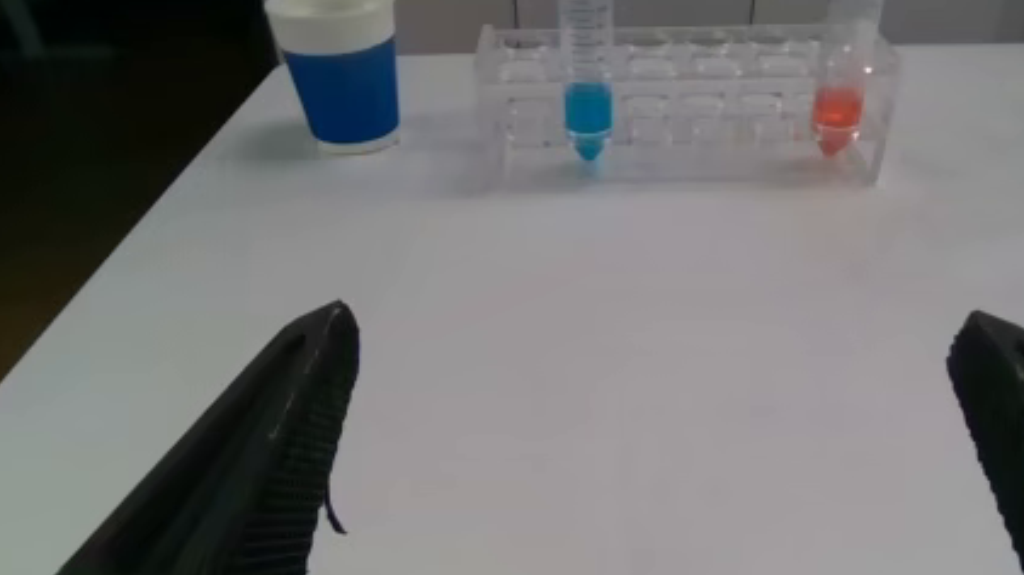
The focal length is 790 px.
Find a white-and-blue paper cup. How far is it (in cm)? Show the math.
Pixel: (333, 15)
Endpoints: (289, 68), (393, 65)
Size in pixels = sqrt((393 - 289)^2 + (68 - 65)^2) = 104 px
Physical size ≈ 6.4 cm
Distance = focal length * physical size / size in pixels = 790 * 6.4 / 104 = 48.6 cm
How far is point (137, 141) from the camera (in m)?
2.359
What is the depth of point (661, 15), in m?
1.334
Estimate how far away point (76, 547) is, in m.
0.280
